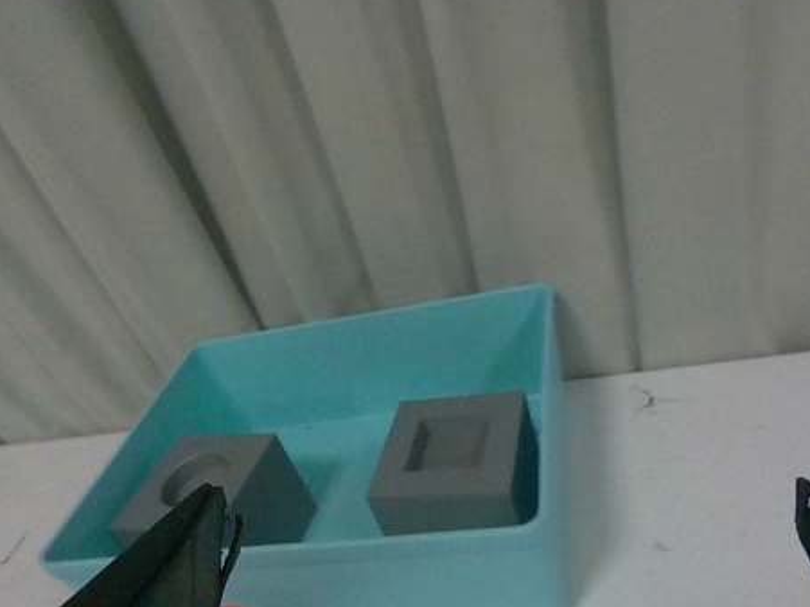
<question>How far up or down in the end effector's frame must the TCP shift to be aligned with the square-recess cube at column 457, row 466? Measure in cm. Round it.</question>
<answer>22 cm down</answer>
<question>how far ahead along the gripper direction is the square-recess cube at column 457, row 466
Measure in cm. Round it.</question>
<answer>26 cm</answer>
